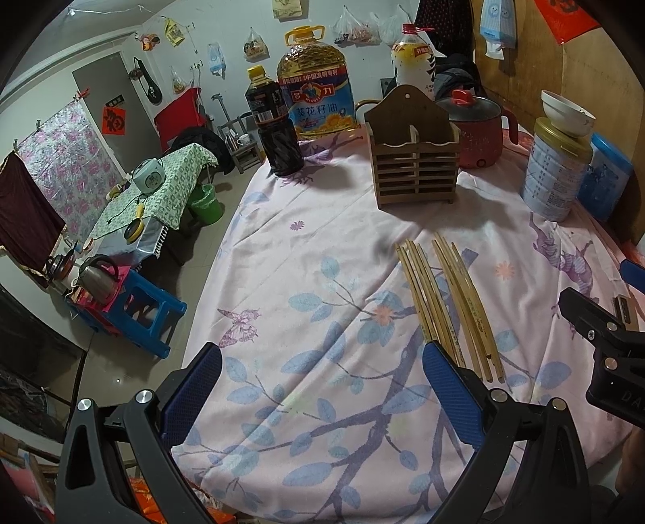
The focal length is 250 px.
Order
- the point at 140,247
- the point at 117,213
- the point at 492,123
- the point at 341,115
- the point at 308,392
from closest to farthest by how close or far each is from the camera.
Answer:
the point at 308,392
the point at 492,123
the point at 341,115
the point at 140,247
the point at 117,213

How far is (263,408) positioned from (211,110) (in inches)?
116.65

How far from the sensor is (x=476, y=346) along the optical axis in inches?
9.78

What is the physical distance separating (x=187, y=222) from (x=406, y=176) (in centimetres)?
192.9

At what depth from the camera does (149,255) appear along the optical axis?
113.6 centimetres

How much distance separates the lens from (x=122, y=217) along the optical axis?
1.280m

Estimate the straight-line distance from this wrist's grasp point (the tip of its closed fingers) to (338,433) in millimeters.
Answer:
167

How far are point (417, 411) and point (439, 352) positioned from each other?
175 millimetres

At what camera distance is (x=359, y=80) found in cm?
188.4

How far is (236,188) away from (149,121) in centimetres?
165.4

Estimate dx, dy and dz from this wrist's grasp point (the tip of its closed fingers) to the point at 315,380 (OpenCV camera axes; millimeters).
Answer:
(-10, 88, 137)

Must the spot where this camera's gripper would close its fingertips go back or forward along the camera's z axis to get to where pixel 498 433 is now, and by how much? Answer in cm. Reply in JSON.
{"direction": "back", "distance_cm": 8.2}

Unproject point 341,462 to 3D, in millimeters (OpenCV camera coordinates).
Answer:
(18, 197, 205)

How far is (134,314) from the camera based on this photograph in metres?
1.420

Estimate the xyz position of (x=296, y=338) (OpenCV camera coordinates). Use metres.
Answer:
(-0.034, 0.081, 0.304)

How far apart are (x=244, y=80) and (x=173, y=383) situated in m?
2.824

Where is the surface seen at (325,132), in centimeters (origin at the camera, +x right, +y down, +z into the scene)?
(0.4, -34.2, 52.9)

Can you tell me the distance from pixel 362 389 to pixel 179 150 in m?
2.075

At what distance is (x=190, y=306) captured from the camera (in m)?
1.359

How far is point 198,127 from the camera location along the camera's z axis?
1.913 m

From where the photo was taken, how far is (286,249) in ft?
1.303

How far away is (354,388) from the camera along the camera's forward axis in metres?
0.254

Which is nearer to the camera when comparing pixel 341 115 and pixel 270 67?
pixel 341 115

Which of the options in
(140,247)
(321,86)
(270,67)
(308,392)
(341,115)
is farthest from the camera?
(270,67)

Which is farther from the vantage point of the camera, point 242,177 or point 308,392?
point 242,177

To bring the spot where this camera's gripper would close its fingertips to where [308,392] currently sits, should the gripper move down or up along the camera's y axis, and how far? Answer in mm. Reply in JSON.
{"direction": "down", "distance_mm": 100}

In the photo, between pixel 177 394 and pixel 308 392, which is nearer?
pixel 177 394
